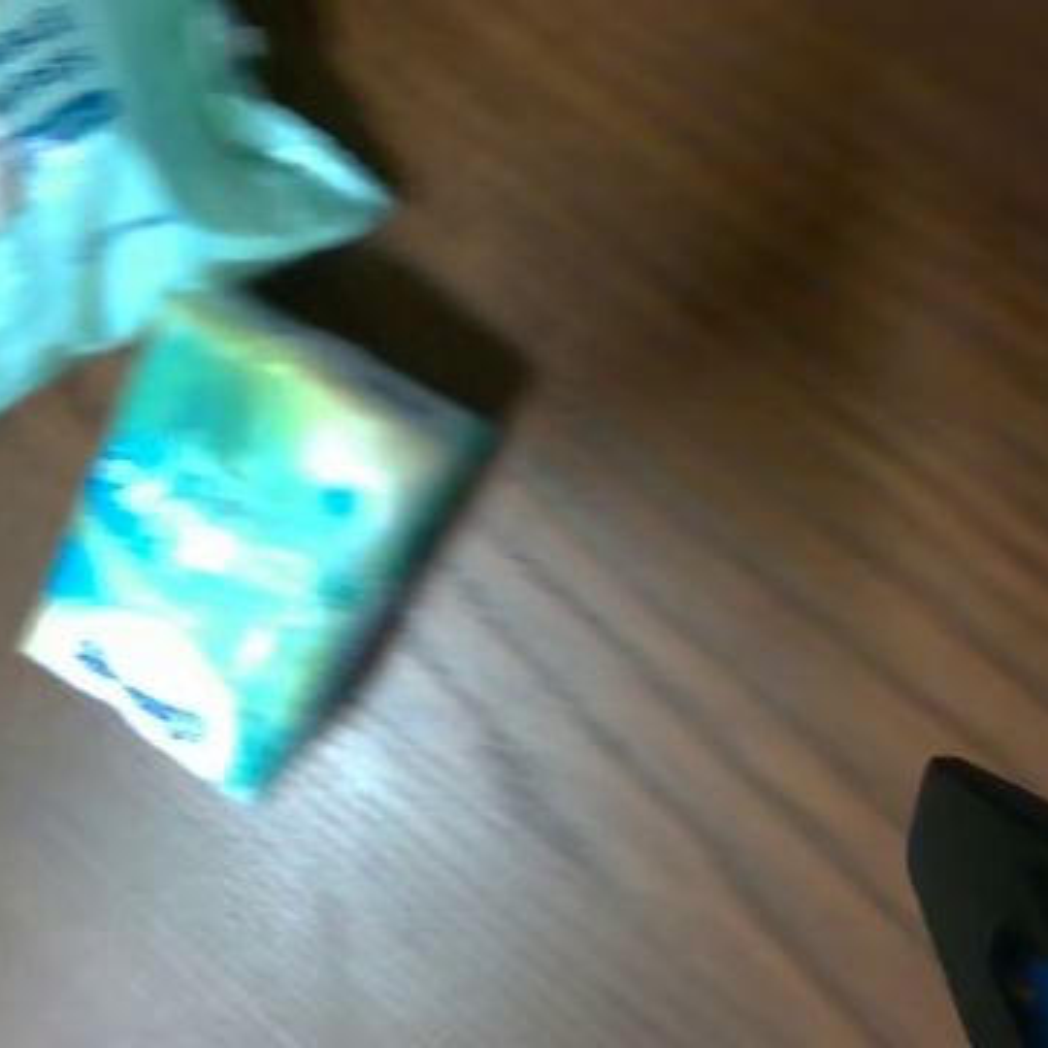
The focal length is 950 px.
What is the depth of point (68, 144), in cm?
13.5
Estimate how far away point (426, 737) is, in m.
0.175
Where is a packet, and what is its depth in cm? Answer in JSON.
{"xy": [283, 467], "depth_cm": 14.2}
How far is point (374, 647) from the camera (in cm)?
17.5
